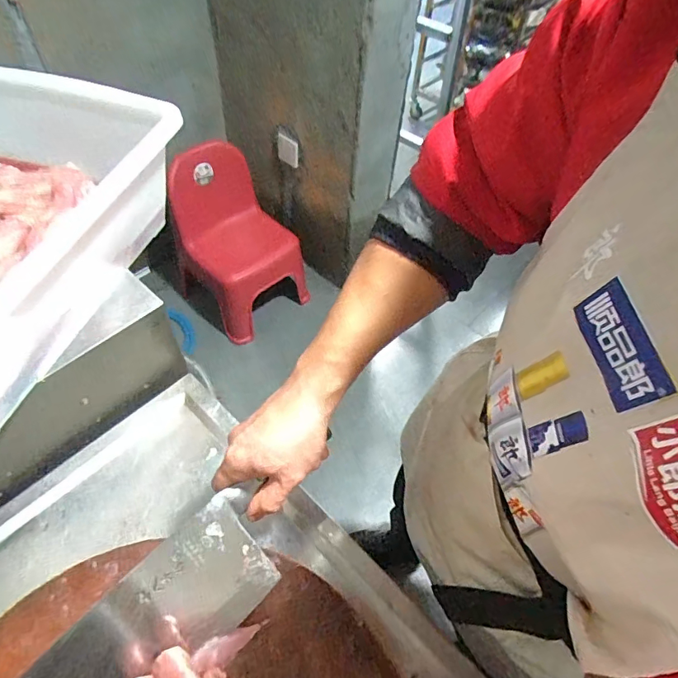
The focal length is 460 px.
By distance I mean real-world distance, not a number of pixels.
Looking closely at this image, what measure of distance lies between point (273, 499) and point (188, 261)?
1.462 meters

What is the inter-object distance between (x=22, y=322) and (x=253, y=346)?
1280 mm

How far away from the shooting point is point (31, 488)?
1.712 ft

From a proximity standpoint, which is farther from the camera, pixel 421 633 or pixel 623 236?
pixel 421 633

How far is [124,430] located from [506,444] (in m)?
0.472

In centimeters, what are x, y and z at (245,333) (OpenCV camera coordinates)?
(-35.2, -2.1, 171.4)

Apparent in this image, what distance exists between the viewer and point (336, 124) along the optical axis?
1.335 metres

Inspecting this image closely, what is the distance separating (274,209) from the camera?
164.7 centimetres

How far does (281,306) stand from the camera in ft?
5.914

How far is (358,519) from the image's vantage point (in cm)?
135.0

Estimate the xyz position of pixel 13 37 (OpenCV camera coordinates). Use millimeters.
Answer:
(-793, -734, 1079)

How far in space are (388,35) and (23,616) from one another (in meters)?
1.285

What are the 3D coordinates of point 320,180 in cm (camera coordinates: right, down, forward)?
(-6.4, -52.1, 151.1)

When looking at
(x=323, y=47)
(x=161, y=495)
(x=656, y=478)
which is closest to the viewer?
(x=656, y=478)

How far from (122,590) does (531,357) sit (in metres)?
0.345

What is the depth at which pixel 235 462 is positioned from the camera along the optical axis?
0.388 m

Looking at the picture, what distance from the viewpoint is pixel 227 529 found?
0.397 metres

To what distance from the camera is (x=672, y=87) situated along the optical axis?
7.97 inches

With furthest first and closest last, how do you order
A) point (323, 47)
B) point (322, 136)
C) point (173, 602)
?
point (322, 136) > point (323, 47) > point (173, 602)

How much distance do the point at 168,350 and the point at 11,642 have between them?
35.2cm

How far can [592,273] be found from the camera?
0.235 metres

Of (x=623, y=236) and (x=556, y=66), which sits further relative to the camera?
(x=556, y=66)

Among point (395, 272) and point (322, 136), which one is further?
point (322, 136)
